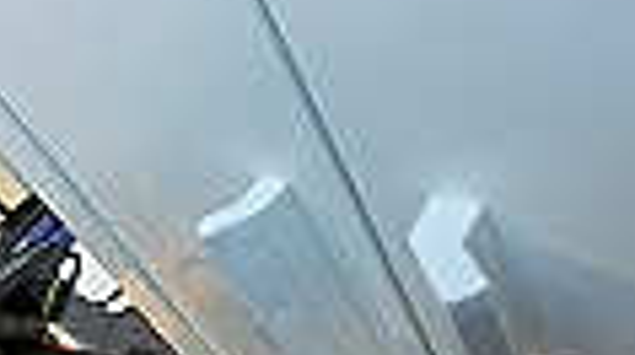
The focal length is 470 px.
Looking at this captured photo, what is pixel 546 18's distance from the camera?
0.079 metres

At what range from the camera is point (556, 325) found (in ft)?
0.416

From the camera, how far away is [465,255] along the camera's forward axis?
0.104 m

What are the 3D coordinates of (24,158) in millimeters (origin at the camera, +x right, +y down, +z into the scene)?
(-234, -15, 365)

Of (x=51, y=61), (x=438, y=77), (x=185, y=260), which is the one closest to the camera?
(x=438, y=77)

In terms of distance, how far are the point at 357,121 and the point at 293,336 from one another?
0.094 m

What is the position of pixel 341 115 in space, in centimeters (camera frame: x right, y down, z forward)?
(0.6, -1.6, 12.4)

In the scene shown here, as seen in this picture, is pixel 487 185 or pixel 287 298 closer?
pixel 487 185

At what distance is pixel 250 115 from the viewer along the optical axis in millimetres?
149

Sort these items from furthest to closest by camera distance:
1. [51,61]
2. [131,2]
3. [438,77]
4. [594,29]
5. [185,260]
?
[185,260], [51,61], [131,2], [438,77], [594,29]

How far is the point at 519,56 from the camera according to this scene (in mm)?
86

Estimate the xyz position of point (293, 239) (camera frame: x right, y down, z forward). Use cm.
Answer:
(-0.8, 2.1, 16.3)

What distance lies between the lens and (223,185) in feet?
0.638

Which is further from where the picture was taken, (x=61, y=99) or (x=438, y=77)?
(x=61, y=99)

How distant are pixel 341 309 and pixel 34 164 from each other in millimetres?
297

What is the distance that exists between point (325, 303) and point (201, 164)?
0.075 metres

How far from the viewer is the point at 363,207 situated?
147 millimetres

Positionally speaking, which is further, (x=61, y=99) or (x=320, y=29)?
(x=61, y=99)

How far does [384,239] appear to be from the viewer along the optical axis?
0.486ft

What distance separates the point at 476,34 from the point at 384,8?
19 millimetres

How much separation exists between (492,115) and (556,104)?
1.3cm

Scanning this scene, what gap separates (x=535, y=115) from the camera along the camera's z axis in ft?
0.301

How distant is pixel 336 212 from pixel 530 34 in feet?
0.283
